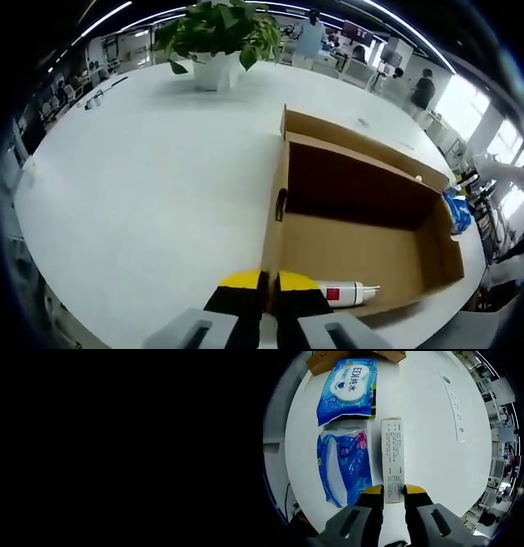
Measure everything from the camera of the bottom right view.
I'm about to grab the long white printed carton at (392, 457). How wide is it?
Around 2.6 centimeters.

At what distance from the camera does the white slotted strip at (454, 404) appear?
Around 21.4 centimeters.

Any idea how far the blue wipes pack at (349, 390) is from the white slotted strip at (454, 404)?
Around 30.9 centimeters.

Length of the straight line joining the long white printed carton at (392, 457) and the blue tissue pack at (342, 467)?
Around 6.8 centimeters.

